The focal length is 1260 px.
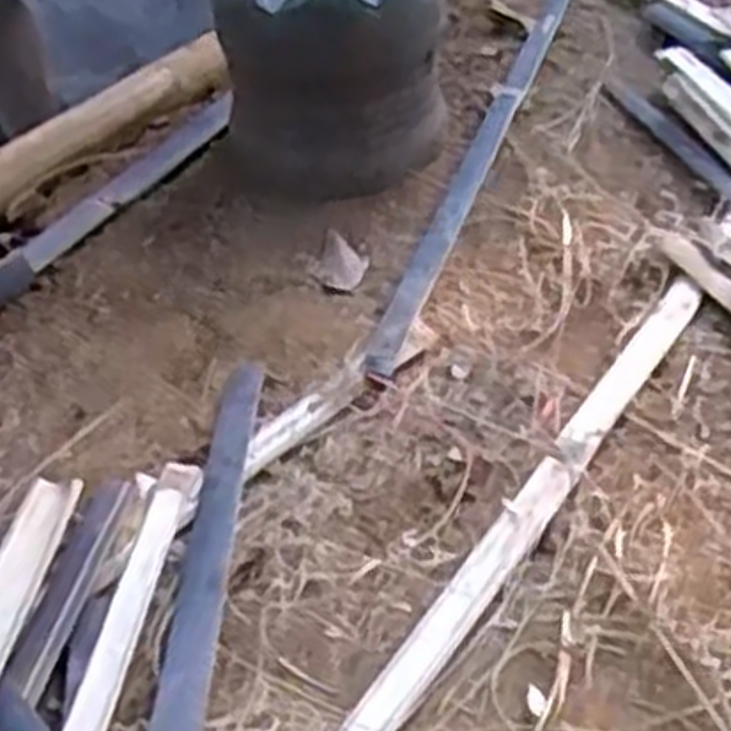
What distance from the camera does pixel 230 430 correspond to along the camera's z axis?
110.8cm

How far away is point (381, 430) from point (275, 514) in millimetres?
132

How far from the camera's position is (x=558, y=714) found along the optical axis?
85.6 centimetres

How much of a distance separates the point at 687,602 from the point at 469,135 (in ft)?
2.260

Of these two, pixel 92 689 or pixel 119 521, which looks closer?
pixel 92 689

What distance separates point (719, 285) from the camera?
46.96 inches

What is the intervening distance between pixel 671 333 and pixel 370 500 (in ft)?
1.086

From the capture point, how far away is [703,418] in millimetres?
1079

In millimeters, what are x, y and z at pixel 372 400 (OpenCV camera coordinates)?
(6, 32, 1130)

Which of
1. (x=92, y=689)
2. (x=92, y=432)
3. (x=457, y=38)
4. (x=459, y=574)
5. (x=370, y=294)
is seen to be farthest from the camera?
(x=457, y=38)

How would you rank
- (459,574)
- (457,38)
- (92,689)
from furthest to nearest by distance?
(457,38)
(459,574)
(92,689)

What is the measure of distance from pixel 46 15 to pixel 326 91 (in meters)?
0.476

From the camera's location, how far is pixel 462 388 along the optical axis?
1.134 m

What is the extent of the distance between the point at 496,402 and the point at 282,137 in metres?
0.394

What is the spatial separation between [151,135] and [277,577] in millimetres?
722

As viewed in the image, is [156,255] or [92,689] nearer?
[92,689]

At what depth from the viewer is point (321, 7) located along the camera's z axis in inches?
48.89

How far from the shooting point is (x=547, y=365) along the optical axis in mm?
1142

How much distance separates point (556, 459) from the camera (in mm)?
1045

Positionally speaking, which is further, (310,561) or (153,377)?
(153,377)

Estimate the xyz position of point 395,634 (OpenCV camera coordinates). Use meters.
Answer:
(0.022, 0.201, 0.944)

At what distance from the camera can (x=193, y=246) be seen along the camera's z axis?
132.7cm

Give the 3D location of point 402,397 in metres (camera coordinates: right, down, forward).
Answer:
(0.033, 0.028, 1.130)
